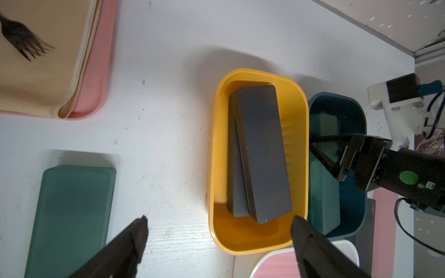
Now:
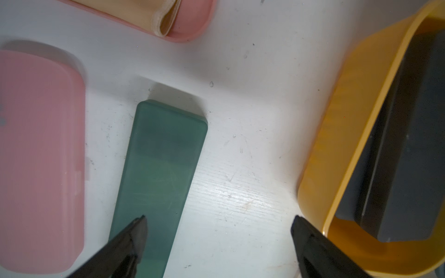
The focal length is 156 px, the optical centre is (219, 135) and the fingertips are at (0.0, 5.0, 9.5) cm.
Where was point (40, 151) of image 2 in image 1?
out of view
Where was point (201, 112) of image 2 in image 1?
[110, 164]
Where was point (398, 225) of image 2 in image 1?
[268, 207]
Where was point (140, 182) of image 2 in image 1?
[52, 241]
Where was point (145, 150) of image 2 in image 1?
[55, 210]
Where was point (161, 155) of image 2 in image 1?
[71, 209]
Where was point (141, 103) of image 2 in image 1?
[47, 170]
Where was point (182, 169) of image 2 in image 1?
[95, 217]
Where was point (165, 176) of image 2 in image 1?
[78, 227]
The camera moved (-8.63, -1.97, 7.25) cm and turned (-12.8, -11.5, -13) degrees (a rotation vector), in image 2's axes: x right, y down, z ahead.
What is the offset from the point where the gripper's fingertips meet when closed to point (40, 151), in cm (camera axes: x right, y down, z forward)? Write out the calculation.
Same point in image 1: out of view, so can't triangulate
Depth by eye ≈ 14.7 cm
Right of the camera = (x - centre x) × depth / focal length = (40 - 219) × 14.7 / 156 = -16.9 cm
Down from the camera = (y - centre y) × depth / focal length = (151 - 135) × 14.7 / 156 = 1.5 cm
From the fingertips = (right, down, depth) - fingertips = (-16.9, 1.5, 14.7) - (0.0, 5.0, 9.5) = (-16.9, -3.5, 5.2) cm
If I closed now, would that point be between the fingertips? no
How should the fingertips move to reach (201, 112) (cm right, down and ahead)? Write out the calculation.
Same point in image 1: (110, 164)
Lens distortion: small
Corrected for the turn = (110, 164) rotated by (12.8, 11.5, 13) degrees = (152, 109)
Disparity in x = 152 - 201 = -49 px
Pixels from centre = 152 - 219 = -67 px
Depth = (focal length × move right - pixels from centre × move ahead) / disparity = (156 × (-8.63) - (-67) × 7.25) / (-49) = (-1346.28 - (-485.75)) / (-49) = -860.53 / (-49) = 17.6 cm
Right of the camera = (x - centre x) × depth / focal length = (201 - 219) × 17.6 / 156 = -2.0 cm
Down from the camera = (y - centre y) × depth / focal length = (112 - 135) × 17.6 / 156 = -2.6 cm
From the fingertips = (right, down, depth) - fingertips = (-2.0, -2.6, 17.6) - (0.0, 5.0, 9.5) = (-2.0, -7.6, 8.1) cm
If I closed now, would that point be between the fingertips? no
